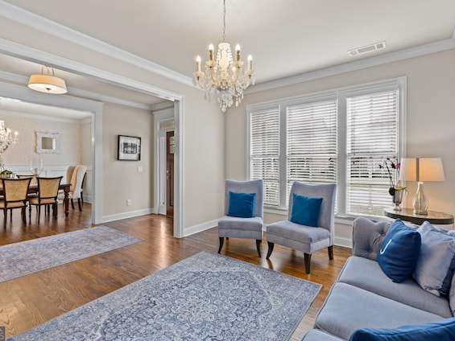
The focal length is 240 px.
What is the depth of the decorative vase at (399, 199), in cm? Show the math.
Opposite edges: (400, 189), (396, 210)
Actual size ≈ 28.3 cm
Size in the image = √((400 − 396)² + (210 − 189)²) = 21 px
Depth = focal length × actual size ÷ size in the image = 240 × 28.3 ÷ 21 = 323.4 cm
